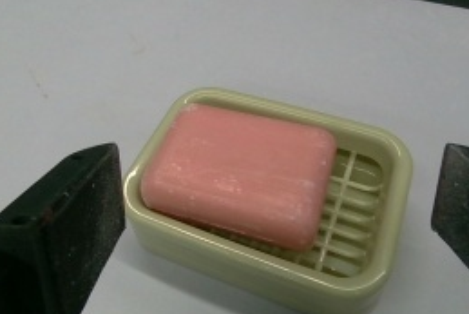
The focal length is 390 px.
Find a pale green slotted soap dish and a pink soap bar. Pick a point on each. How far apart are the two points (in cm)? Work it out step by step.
Pale green slotted soap dish: at (325, 282), depth ≈ 14.8 cm
Pink soap bar: at (236, 175), depth ≈ 16.4 cm
Difference in the image plane ≈ 5.2 cm
Depth difference = 16.4 − 14.8 = 1.6 cm
Distance = √(difference in the image plane² + depth difference²) = √(5.2² + 1.6²) = 5.4 cm
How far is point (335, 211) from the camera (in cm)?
18.2
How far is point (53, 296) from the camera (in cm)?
6.7
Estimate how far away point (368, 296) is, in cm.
14.9
